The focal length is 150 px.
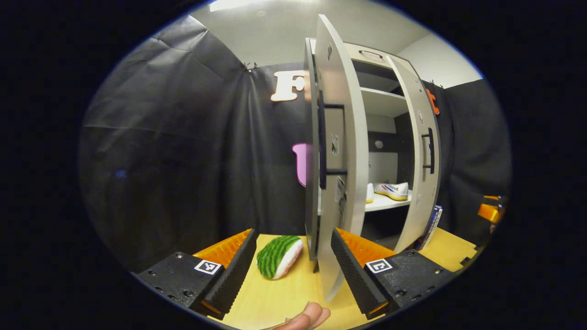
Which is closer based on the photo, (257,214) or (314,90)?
(314,90)

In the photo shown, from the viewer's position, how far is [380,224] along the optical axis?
561 mm

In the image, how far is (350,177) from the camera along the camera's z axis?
162mm

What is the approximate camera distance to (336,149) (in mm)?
221

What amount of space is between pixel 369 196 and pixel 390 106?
1.516ft

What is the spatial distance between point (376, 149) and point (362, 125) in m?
0.65

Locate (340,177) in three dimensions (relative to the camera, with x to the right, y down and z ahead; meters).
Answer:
(0.068, 0.017, 0.202)

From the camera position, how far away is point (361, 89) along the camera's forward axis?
407mm

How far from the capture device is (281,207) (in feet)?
2.85

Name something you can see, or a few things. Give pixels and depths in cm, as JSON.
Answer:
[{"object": "white shoe", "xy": [393, 190], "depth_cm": 44.3}, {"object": "watermelon slice toy", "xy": [278, 255], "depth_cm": 41.4}]

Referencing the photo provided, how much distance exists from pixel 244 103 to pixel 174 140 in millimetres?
624

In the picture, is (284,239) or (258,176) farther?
(258,176)

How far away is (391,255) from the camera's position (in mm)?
66

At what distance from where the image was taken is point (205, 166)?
19.91 inches

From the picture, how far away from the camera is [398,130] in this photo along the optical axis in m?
0.63

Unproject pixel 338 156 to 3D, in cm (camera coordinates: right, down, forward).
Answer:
(6.7, -1.7, 21.4)

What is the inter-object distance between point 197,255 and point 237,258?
34 mm
